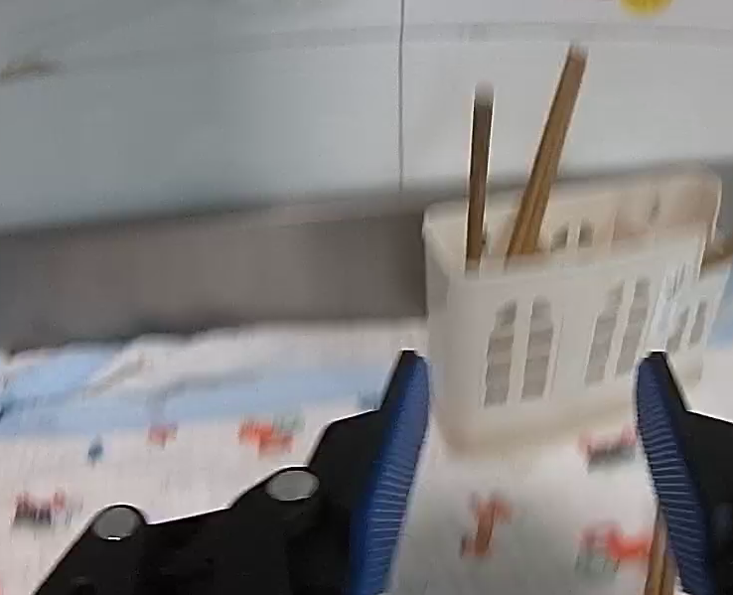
> Given point column 731, row 111 and point column 611, row 341, return the one closer to the camera. Use a full sentence.
Between point column 731, row 111 and point column 611, row 341, the one that comes first in depth is point column 611, row 341.
> Looking at this photo, what's the depth of point column 373, row 460? Use a full sentence.
As far as I can tell, point column 373, row 460 is 9.5 cm from the camera.
> Tell me the distance from the viewpoint to point column 192, row 98. Use a full sentence.
The z-distance from the camera to point column 192, row 98 is 37.7 cm.
> Tell me how far into the scene point column 636, row 446 sits, measured from the camera. Use a full sentence.
The camera sees point column 636, row 446 at a depth of 35.5 cm.
> What's the distance to point column 223, row 190 from the camera position? Tell me briefly.
The depth of point column 223, row 190 is 41.6 cm.
> please estimate depth for point column 38, row 107
Use a full sentence.
In this image, the depth of point column 38, row 107 is roughly 36.5 cm.
